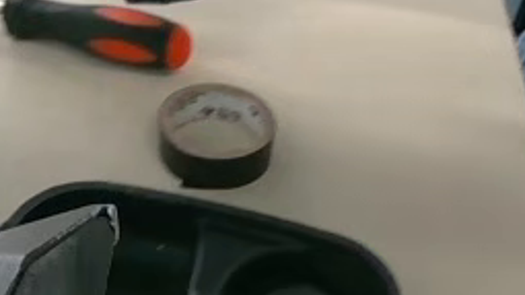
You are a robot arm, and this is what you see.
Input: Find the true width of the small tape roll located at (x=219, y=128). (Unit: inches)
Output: 2 inches
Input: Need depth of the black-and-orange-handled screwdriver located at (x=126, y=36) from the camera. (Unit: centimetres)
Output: 38 centimetres
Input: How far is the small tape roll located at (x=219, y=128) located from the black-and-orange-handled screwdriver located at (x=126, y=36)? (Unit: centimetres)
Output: 7 centimetres
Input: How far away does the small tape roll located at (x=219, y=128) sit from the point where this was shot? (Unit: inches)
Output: 14 inches
